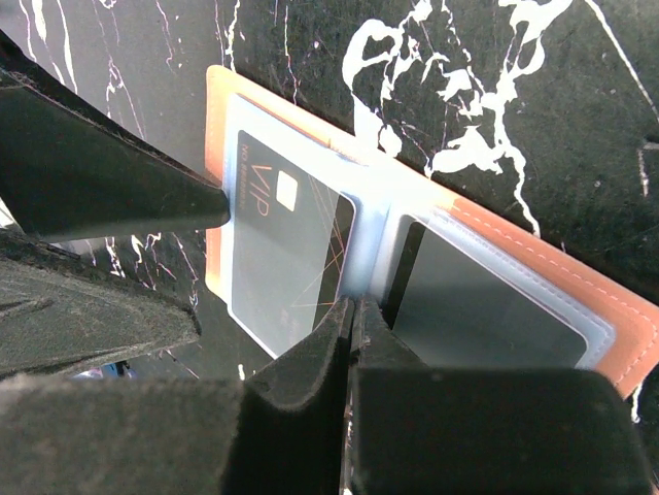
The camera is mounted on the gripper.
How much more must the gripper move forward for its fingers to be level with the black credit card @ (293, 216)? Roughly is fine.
2 cm

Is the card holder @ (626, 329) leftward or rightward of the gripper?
Right

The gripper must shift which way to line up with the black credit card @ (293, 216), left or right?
Left

